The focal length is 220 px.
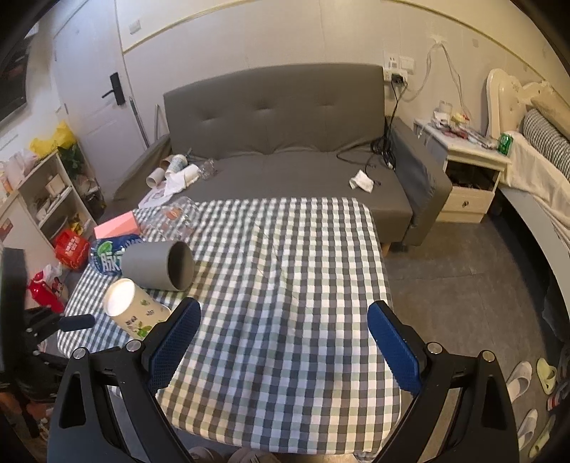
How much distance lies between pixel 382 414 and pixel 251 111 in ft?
3.79

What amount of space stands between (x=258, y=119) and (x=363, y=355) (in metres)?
1.06

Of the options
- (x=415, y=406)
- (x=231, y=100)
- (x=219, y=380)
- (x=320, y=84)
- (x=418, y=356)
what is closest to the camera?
(x=415, y=406)

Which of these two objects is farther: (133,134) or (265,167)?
(133,134)

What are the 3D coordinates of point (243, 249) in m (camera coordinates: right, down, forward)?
(-0.065, 0.015, 0.337)

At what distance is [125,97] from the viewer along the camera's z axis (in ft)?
3.09

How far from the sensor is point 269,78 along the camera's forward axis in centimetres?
83.1

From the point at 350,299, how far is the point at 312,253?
0.09 metres

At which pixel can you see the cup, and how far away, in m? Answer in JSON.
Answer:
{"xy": [133, 310], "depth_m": 0.193}

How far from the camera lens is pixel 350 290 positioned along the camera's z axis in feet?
0.88

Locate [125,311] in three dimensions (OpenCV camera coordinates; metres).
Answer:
(-0.175, 0.079, 0.184)

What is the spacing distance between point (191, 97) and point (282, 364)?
48.55 inches

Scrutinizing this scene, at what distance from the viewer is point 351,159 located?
91.8 cm

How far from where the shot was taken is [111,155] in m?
1.29

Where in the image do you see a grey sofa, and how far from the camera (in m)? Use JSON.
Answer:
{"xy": [285, 117], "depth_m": 0.943}

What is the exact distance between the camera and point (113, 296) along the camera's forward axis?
7.72 inches

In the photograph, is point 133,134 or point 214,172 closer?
point 214,172

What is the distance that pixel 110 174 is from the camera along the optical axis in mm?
1427

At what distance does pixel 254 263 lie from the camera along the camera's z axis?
31.3cm
